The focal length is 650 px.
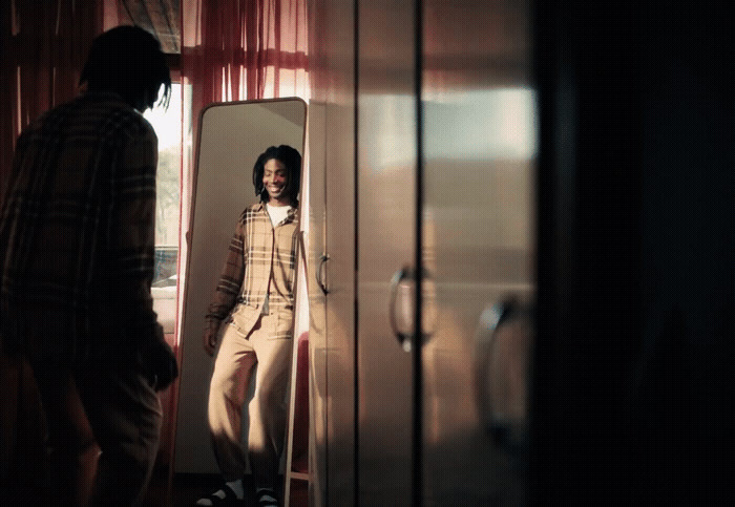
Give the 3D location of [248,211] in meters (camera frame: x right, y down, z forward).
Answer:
(-0.43, -0.15, 2.35)

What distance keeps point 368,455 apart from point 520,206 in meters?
0.73

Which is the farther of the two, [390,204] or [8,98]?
[8,98]

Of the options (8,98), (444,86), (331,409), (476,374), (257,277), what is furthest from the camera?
(8,98)

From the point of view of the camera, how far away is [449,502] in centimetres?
71

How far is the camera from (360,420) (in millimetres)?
1191

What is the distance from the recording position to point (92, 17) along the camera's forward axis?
2.72 m

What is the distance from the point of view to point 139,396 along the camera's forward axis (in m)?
1.38

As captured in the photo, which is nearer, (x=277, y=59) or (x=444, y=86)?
(x=444, y=86)

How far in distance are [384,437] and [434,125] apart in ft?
1.58

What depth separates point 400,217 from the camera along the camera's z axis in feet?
2.90

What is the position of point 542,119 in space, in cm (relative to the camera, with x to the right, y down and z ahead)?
(13, -10, 48)

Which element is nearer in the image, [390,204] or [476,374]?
[476,374]

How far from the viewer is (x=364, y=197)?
1159 mm

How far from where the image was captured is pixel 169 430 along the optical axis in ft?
9.04

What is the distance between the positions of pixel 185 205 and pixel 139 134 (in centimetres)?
142

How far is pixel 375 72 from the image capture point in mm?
1073

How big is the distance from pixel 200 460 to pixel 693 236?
2.24 meters

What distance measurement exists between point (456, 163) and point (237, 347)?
5.63 ft

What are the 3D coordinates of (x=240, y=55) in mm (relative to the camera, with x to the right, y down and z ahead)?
(-544, -853, 2799)

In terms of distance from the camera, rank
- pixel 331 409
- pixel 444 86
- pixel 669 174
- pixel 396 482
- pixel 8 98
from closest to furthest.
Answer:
pixel 669 174 → pixel 444 86 → pixel 396 482 → pixel 331 409 → pixel 8 98

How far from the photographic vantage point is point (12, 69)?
271cm

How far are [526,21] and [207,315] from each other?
201cm
